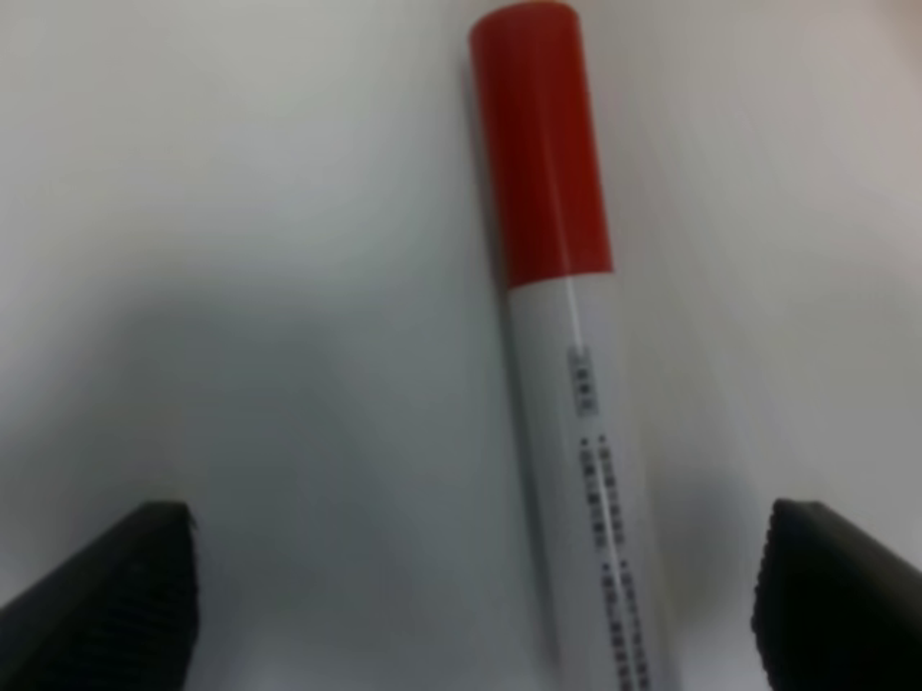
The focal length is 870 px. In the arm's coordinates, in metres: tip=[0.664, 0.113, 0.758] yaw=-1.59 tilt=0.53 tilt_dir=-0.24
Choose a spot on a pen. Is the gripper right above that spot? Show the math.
Pen: at (574, 375)
Where the gripper would land: (470, 556)
Gap right in the image: about 0.012 m
Gap up in the image: about 0.025 m
Image right, in the arm's axes = (cos(yaw), sin(yaw)) = (cos(-1.59), sin(-1.59)) = (-0.019, -1.000)
Image up, in the arm's axes = (-sin(yaw), cos(yaw)) = (1.000, -0.019)
Move = gap right * image right + gap up * image up = 0.012 * (-0.019, -1.000) + 0.025 * (1.000, -0.019) = (0.025, -0.012) m
New position = tip + move = (0.664, 0.113) + (0.025, -0.012) = (0.689, 0.101) m
Length of the move = sqrt(0.025^2 + (-0.012)^2) = 0.028 m
Lined up (within 0.02 m)? 0.028 >= 0.02, so no
